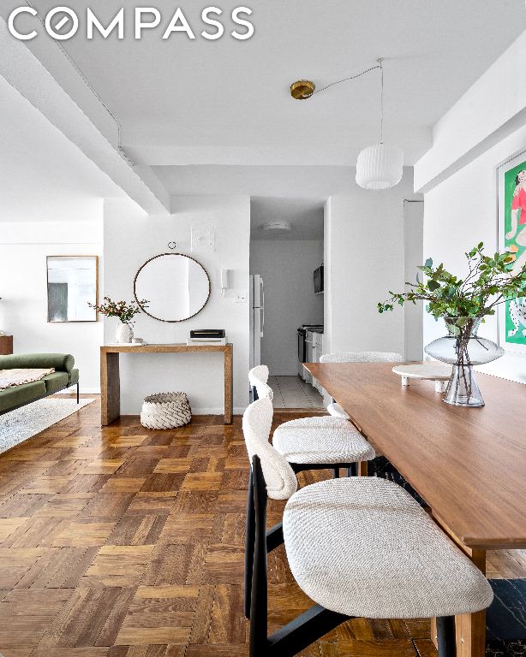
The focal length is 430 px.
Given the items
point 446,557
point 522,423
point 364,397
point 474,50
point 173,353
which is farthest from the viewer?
point 173,353

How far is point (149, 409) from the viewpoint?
13.6 ft

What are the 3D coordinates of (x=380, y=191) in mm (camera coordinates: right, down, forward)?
(1267, -1479, 4613)

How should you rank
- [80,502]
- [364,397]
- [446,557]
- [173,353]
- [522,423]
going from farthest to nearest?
1. [173,353]
2. [80,502]
3. [364,397]
4. [522,423]
5. [446,557]

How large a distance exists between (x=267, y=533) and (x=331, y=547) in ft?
2.90

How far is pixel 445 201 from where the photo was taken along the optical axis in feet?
10.1

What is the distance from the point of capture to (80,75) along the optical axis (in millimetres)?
2230

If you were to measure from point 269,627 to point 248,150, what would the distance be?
284 cm

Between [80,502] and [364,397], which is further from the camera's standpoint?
[80,502]

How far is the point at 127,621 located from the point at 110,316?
3.29 meters

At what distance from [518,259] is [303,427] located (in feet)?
4.50

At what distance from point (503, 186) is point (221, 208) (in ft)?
9.91

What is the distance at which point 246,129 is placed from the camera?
291 centimetres

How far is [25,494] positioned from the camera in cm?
266

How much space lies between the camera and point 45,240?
6039mm

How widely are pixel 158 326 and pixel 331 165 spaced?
246 centimetres

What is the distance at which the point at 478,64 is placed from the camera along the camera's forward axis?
7.14ft

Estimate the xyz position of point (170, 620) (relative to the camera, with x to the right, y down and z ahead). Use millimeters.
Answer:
(-333, 1059, 1553)

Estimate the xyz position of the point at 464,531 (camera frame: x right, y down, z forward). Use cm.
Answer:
(32, 33, 69)

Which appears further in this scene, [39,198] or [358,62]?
[39,198]

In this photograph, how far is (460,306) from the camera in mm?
1576

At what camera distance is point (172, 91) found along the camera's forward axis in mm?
2453

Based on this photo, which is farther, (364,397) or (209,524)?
(209,524)
